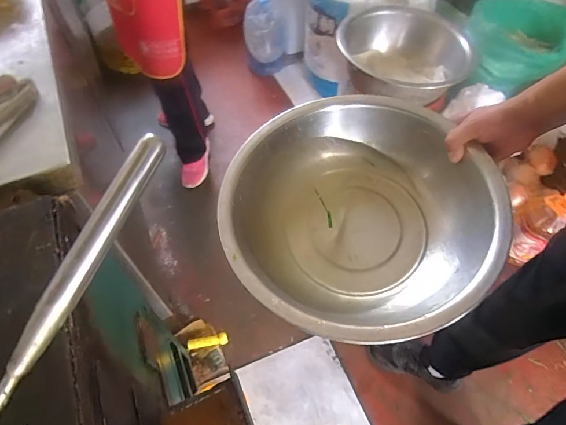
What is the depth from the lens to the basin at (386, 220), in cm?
49.0
